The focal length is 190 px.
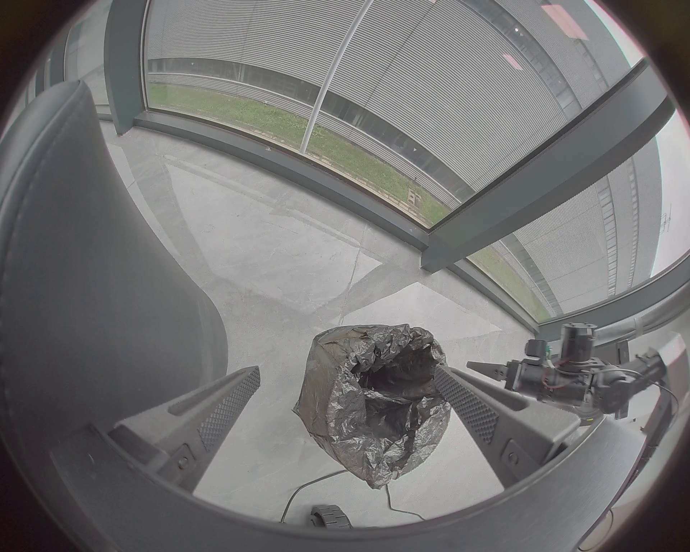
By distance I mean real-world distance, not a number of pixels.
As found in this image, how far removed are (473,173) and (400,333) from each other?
0.556 meters

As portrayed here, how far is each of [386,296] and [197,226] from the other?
589 millimetres

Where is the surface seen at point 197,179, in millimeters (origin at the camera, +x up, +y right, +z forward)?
(300, -455, 436)

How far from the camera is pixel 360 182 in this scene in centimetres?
64.2

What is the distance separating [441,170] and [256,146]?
61.6 cm

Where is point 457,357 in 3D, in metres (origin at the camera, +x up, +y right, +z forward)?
(-0.324, 0.448, 0.635)

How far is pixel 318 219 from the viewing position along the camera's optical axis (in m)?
0.576

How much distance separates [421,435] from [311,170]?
75.0 centimetres

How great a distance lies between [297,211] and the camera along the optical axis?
55.1cm

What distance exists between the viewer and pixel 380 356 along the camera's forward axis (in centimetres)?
24.7

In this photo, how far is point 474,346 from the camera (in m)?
0.705

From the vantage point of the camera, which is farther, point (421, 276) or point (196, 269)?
point (421, 276)

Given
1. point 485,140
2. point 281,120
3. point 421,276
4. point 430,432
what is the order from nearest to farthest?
1. point 430,432
2. point 485,140
3. point 281,120
4. point 421,276

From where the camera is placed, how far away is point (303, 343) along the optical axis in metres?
0.434

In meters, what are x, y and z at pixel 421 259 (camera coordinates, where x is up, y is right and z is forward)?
(0.070, 0.311, 0.727)

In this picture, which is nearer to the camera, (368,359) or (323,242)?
(368,359)

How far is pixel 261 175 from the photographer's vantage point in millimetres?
540

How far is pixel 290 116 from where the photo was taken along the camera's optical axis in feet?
1.491

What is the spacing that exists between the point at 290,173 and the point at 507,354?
1426 mm

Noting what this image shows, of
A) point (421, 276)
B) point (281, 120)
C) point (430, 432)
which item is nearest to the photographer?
point (430, 432)

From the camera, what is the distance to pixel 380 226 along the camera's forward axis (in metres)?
0.691

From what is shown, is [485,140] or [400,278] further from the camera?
[400,278]

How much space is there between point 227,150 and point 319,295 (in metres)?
0.601
